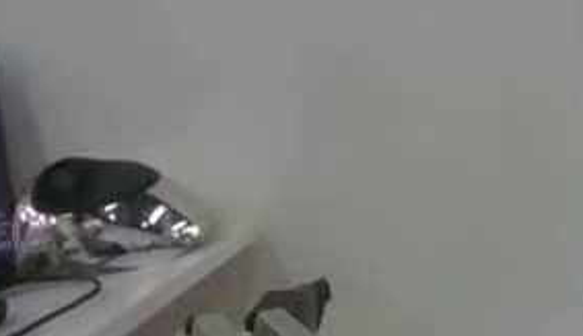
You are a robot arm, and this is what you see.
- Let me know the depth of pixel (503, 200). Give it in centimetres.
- 65.3 centimetres
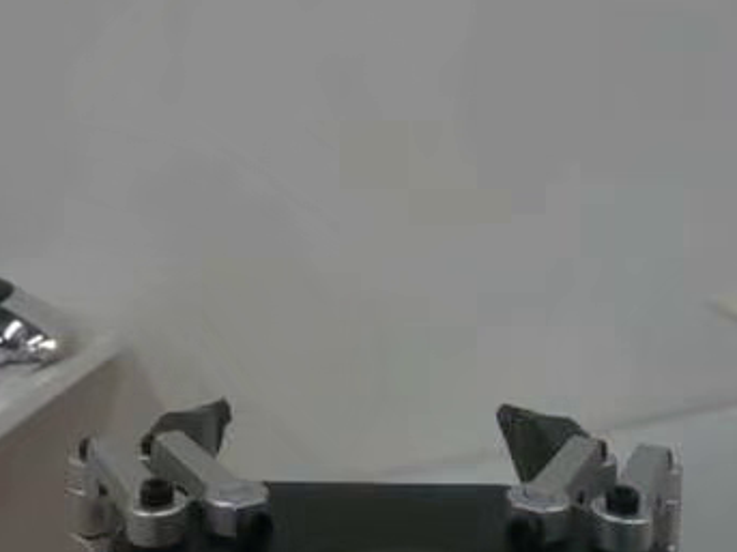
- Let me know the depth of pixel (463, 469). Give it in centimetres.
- 68.9 centimetres
